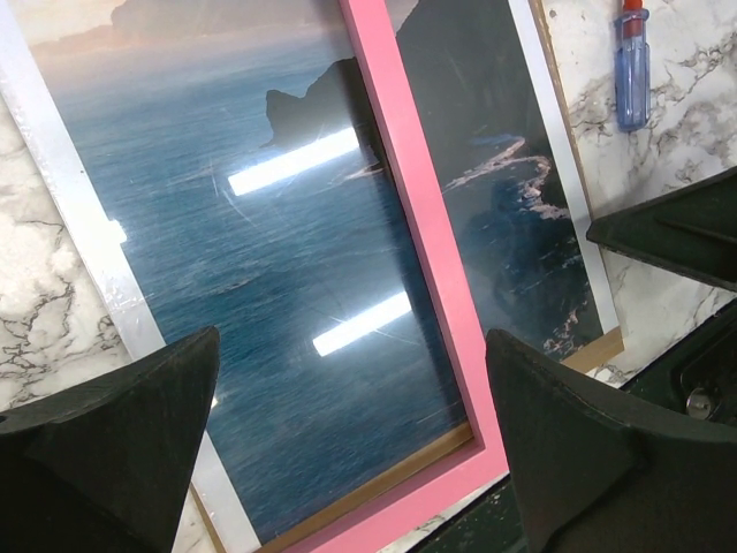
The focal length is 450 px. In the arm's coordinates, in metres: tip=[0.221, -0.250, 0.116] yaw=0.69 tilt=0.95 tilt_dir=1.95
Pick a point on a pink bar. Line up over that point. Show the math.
Pink bar: at (387, 517)
Where the gripper would land: (286, 319)
Error right in the picture: about 0.054 m
Error up in the picture: about -0.112 m
Picture right, in the arm's axes = (cos(yaw), sin(yaw)) = (cos(0.69), sin(0.69)) = (0.771, 0.637)
Picture up, in the arm's axes = (-sin(yaw), cos(yaw)) = (-0.637, 0.771)
Move = error right * picture right + error up * picture up = 0.054 * (0.771, 0.637) + (-0.112) * (-0.637, 0.771) = (0.113, -0.052) m
New position = tip + move = (0.221, -0.250) + (0.113, -0.052) = (0.334, -0.302) m
Length of the move = sqrt(0.113^2 + (-0.052)^2) = 0.124 m
Lined up to begin with (within 0.02 m)? 0.124 >= 0.02, so no
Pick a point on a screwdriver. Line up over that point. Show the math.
Screwdriver: at (633, 51)
Where the gripper would land: (286, 319)
Error right in the picture: about 0.247 m
Error up in the picture: about 0.186 m
Picture right, in the arm's axes = (cos(yaw), sin(yaw)) = (cos(0.69), sin(0.69)) = (0.771, 0.637)
Picture up, in the arm's axes = (-sin(yaw), cos(yaw)) = (-0.637, 0.771)
Move = error right * picture right + error up * picture up = 0.247 * (0.771, 0.637) + 0.186 * (-0.637, 0.771) = (0.072, 0.301) m
New position = tip + move = (0.221, -0.250) + (0.072, 0.301) = (0.293, 0.051) m
Length of the move = sqrt(0.072^2 + 0.301^2) = 0.309 m
Lined up to begin with (within 0.02 m)? 0.309 >= 0.02, so no
